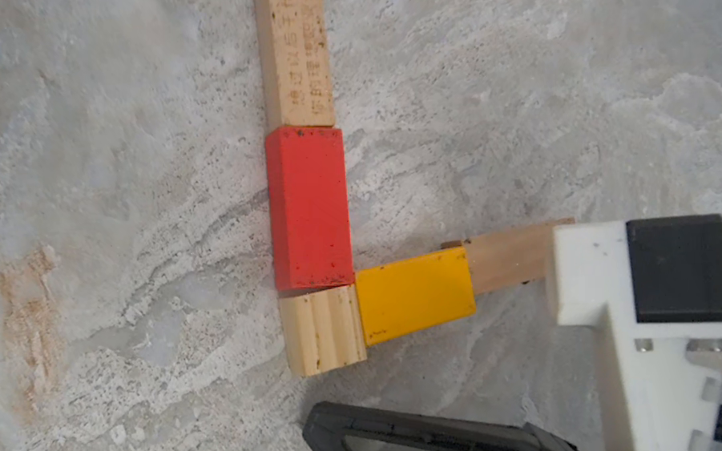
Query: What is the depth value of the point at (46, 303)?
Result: 0.167 m
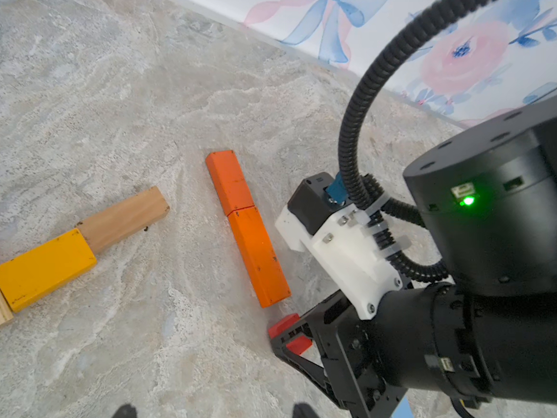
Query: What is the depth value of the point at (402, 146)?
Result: 0.563 m
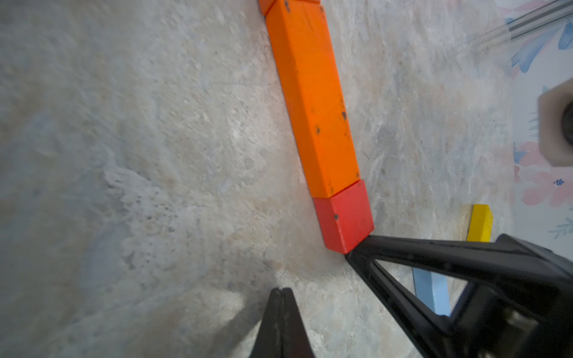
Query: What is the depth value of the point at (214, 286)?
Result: 0.083 m
